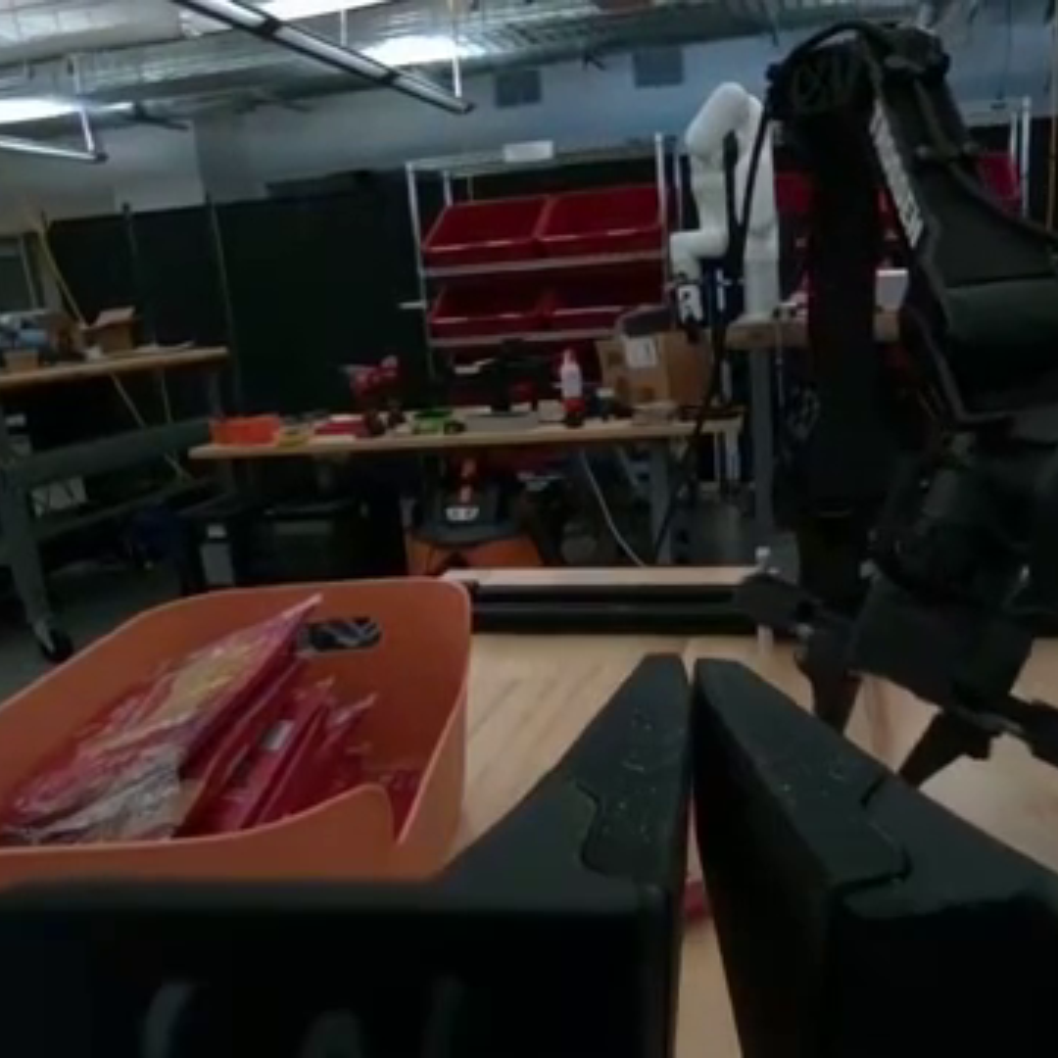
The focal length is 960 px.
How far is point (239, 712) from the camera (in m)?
0.45
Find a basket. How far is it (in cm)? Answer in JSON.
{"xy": [480, 233], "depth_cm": 356.5}
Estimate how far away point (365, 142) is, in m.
4.82
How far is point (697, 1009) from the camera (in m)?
0.40
